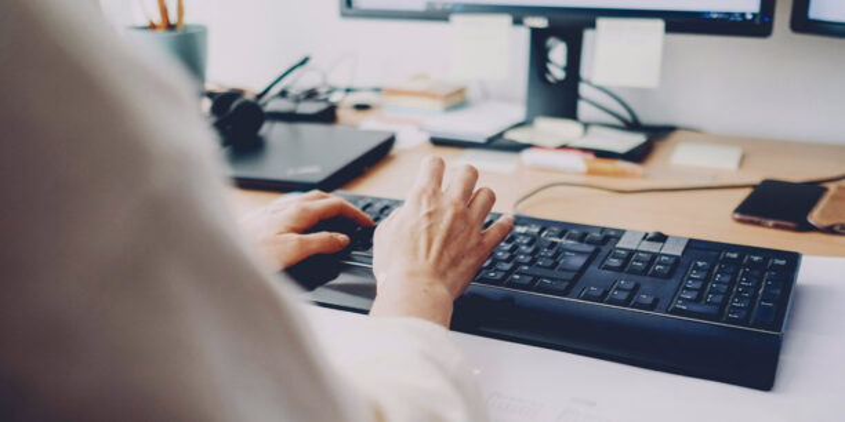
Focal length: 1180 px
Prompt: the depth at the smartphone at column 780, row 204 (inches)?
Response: It's roughly 51 in from the lens.

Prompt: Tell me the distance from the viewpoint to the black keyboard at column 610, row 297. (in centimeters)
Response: Somewhere near 108 cm.

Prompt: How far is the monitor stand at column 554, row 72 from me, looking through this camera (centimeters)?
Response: Maybe 169 cm.

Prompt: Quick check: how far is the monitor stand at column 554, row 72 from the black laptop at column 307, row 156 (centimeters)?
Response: Roughly 42 cm.

